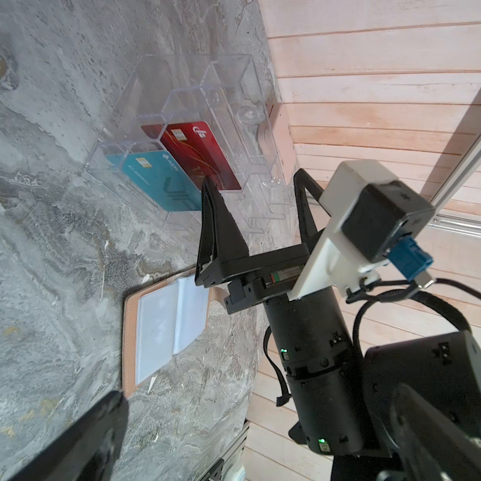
Query: Which direction, right or left, do you sweep the teal card at (157, 183) to get it closer to the gripper, as the camera sees it?
Result: right
Query: When packing items in order from the camera's right side to its left side, would the gripper be packed after the teal card at (157, 183)?
Result: no
